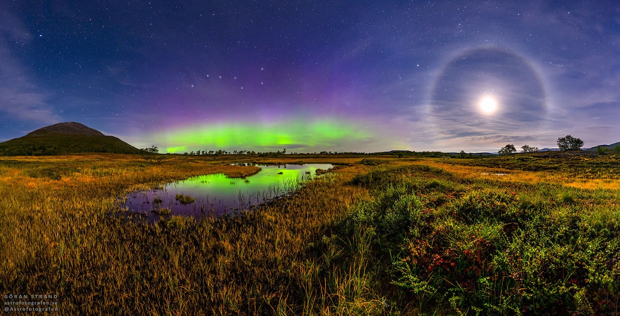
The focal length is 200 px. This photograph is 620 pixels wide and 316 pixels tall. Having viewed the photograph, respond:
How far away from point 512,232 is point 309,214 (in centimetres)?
708

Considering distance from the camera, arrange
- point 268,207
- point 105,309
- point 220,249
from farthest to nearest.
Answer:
point 268,207
point 220,249
point 105,309

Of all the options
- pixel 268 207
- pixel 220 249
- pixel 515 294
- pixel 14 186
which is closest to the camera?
pixel 515 294

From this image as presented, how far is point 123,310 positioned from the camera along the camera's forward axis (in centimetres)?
395

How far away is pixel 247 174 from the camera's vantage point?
28812mm

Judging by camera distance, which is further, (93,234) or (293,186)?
(293,186)

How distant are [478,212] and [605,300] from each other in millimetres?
3084

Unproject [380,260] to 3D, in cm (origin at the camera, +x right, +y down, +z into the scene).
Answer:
(184, 270, 518)

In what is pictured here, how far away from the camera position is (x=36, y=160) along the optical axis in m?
45.3

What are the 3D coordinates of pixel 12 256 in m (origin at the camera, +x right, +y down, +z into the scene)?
(-8.15, 2.71, 5.38)

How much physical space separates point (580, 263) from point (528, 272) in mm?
888

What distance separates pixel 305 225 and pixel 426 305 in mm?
4961

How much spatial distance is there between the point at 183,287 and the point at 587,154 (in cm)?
8328

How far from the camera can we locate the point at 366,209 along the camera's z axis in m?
8.31

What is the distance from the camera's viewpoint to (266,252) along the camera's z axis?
19.4 feet

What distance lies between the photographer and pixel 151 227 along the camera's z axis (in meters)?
8.34

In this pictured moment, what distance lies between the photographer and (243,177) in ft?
83.0

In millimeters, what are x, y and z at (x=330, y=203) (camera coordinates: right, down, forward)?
(1212, 2648, 11383)

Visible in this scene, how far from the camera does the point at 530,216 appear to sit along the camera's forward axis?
17.0 feet

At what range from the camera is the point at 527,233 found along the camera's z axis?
448 centimetres

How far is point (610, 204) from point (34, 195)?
28284 mm

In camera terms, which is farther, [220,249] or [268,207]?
[268,207]
